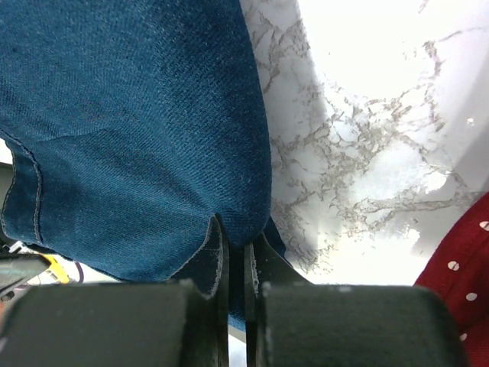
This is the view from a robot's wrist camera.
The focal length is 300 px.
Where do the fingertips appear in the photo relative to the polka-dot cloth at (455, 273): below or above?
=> The fingertips appear above the polka-dot cloth at (455, 273) in the photo.
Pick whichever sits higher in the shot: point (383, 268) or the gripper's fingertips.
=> The gripper's fingertips are higher in the shot.
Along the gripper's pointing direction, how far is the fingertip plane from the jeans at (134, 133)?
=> Approximately 3.1 cm.
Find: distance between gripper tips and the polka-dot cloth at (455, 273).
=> 8.9 cm in a straight line.
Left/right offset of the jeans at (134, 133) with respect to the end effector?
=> Roughly 5.0 cm to the left for the jeans at (134, 133).
